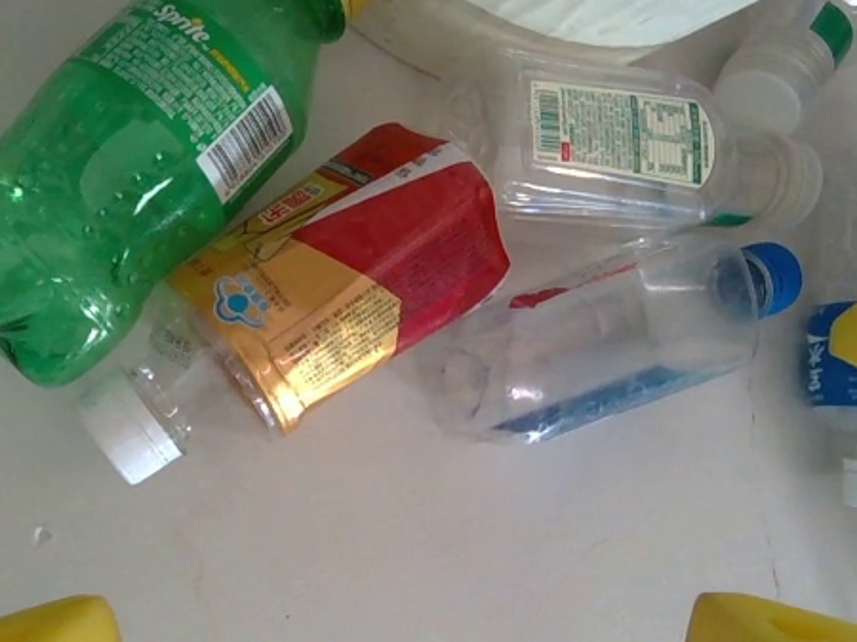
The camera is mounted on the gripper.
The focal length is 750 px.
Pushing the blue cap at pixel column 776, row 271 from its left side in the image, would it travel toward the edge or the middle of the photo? the edge
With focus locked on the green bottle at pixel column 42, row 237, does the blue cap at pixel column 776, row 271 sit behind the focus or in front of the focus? behind the focus
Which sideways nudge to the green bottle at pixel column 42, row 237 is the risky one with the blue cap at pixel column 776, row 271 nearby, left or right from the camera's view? right
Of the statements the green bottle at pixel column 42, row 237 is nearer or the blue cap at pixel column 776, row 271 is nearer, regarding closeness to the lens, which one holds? the green bottle is nearer
